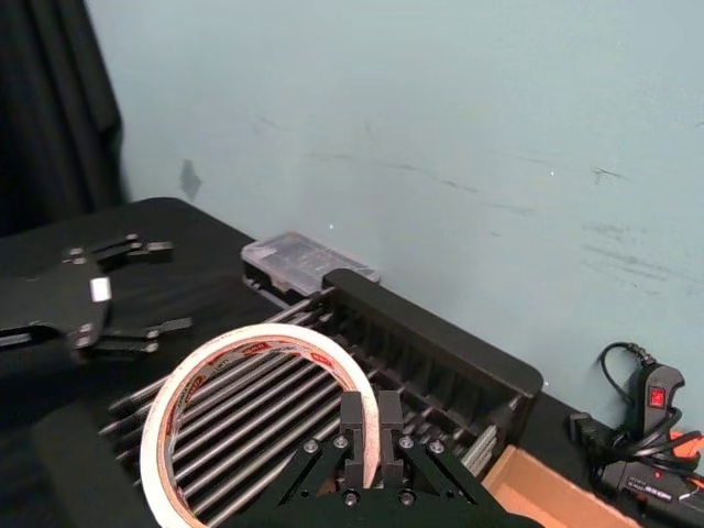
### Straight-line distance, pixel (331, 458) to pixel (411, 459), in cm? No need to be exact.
3

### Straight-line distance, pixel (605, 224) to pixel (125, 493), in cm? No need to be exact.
36

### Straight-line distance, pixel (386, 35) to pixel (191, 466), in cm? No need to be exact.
40

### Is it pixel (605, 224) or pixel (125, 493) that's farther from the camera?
pixel (605, 224)

